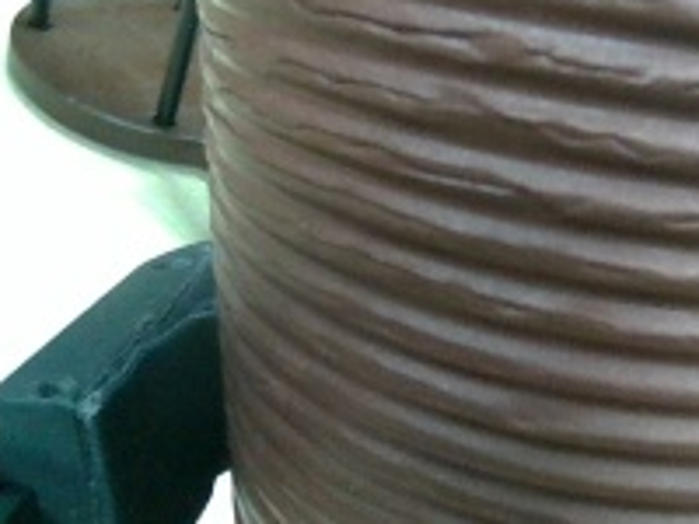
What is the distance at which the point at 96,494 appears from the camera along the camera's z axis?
0.071m

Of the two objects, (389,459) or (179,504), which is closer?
(389,459)

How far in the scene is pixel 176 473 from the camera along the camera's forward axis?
8.0cm

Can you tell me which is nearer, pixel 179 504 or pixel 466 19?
pixel 466 19

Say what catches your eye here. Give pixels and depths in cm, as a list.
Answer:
- single cup [585,253]: 5.1 cm

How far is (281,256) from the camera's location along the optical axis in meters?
0.063

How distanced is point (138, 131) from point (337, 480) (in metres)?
0.221

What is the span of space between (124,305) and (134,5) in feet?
0.916

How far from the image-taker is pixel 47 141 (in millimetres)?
264

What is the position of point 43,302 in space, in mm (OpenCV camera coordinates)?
(-76, 10, 212)

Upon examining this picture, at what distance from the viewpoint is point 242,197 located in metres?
0.066

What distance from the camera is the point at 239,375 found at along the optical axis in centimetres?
7.4

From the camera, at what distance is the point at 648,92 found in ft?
0.155

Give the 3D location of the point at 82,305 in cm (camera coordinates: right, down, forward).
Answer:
(-6.7, 1.1, 21.4)

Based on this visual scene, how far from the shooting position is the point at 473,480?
2.29 inches

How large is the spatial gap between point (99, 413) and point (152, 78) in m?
0.241

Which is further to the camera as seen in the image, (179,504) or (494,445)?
(179,504)
